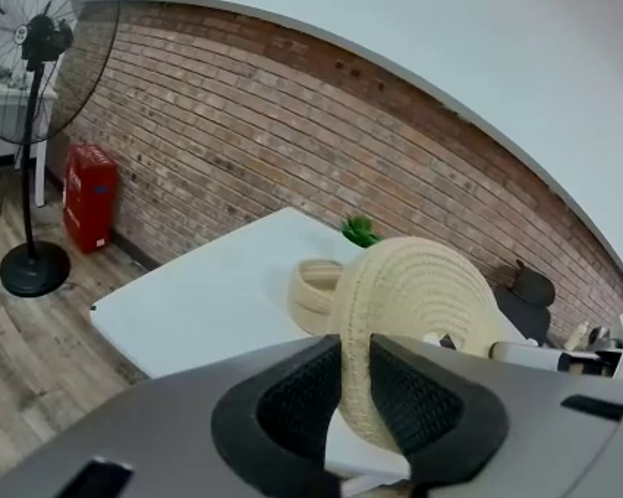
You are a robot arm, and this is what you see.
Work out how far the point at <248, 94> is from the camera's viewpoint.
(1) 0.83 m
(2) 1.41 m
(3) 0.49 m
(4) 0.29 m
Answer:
(1)
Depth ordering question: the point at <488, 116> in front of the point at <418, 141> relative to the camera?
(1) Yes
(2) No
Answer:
(1)
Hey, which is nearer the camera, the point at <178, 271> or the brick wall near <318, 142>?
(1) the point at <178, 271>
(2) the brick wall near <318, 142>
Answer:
(1)
